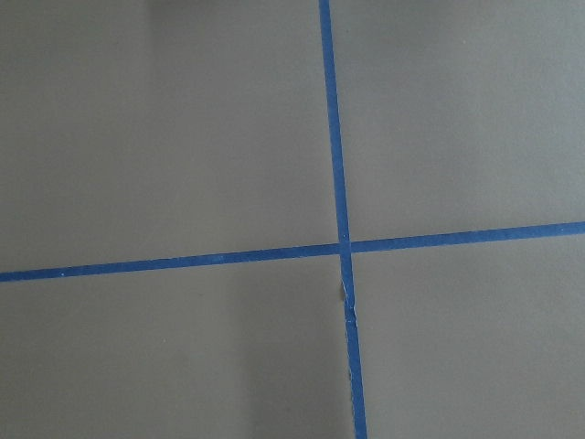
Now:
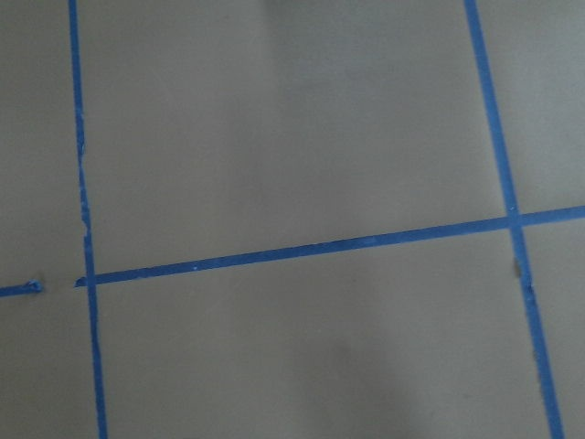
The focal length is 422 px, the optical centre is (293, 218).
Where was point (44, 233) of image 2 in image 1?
out of view
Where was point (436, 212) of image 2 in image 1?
[278, 235]
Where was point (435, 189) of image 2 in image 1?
[279, 214]
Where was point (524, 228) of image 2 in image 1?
[353, 254]
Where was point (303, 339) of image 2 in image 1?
[151, 347]
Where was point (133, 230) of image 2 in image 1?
[12, 235]
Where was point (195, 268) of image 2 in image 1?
[62, 274]
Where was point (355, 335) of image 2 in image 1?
[196, 345]
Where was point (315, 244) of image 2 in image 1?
[170, 258]
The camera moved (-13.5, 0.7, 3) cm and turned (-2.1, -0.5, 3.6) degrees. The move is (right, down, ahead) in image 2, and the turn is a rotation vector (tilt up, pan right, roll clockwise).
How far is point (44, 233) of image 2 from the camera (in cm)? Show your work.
Same point in image 1: out of view, so can't triangulate
Depth by eye ≈ 44.1 cm
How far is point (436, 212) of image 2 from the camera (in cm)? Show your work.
Same point in image 1: (278, 235)
Lens distortion: small
Without the rotation = (278, 235) rotated by (2.1, 0.5, -3.6) degrees = (282, 220)
Disparity in x = 282 - 436 = -154 px
Pixels from centre = 282 - 293 = -11 px
Depth = (focal length * move right - pixels from centre * move ahead) / disparity = (422 * (-13.5) - (-11) * 3) / (-154) = (-5697 - (-33)) / (-154) = -5664 / (-154) = 36.8 cm
